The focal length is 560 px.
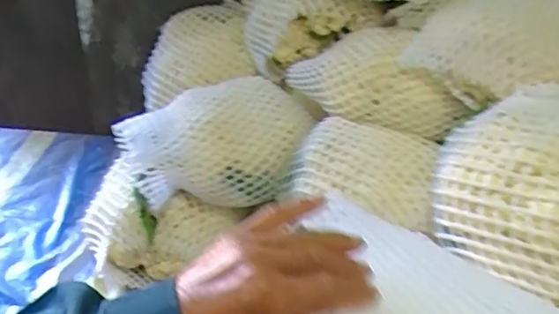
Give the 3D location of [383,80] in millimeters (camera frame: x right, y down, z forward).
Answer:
(122, -89, 647)

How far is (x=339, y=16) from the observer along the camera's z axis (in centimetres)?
75.2

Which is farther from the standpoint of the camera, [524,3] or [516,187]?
[524,3]

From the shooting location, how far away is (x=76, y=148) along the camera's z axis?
1.011m

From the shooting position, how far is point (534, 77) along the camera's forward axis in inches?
21.91

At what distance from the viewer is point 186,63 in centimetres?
86.4

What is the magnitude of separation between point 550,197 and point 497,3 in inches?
10.18

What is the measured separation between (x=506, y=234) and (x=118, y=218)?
0.457m

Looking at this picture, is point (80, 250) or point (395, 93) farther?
point (80, 250)

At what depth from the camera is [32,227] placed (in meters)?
0.822

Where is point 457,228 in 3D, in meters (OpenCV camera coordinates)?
(0.150, 0.061, 0.468)

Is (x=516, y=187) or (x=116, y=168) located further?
(x=116, y=168)

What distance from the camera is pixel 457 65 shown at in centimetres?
60.1

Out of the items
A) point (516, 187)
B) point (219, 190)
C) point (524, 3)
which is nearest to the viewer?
point (516, 187)

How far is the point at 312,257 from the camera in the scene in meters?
0.339

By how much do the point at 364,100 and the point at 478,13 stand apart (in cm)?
15.5

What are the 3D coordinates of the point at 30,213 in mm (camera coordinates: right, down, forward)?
(-381, 87, 849)

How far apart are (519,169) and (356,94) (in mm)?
260

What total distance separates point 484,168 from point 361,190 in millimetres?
158

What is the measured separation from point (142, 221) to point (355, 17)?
1.271 ft

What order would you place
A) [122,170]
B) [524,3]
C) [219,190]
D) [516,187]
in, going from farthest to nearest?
[122,170] → [219,190] → [524,3] → [516,187]

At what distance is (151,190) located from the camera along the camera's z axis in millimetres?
665

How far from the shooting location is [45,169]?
97.4cm
